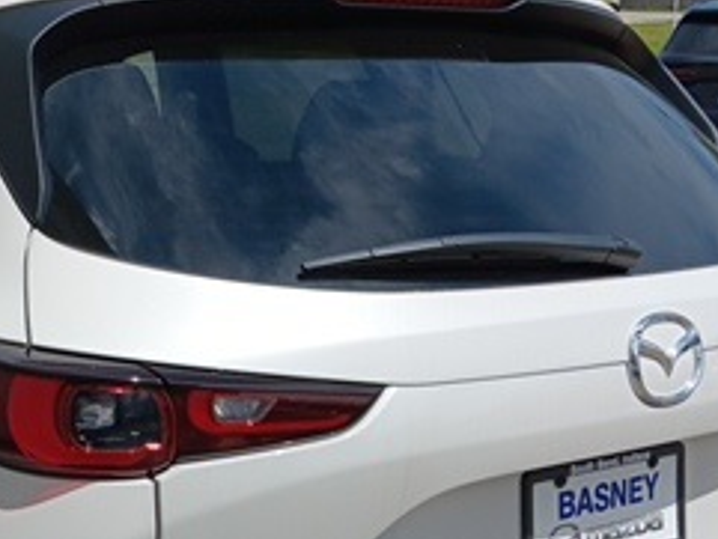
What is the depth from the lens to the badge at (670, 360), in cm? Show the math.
Edge pixels: (665, 312), (665, 408)
Physical size across the line of sight ≈ 11.4 cm
Size in pixels = 408 - 312 = 96 px
Focal length ≈ 1430 px
Depth = focal length × physical size / size in pixels = 1430 × 11.4 / 96 = 169.8 cm
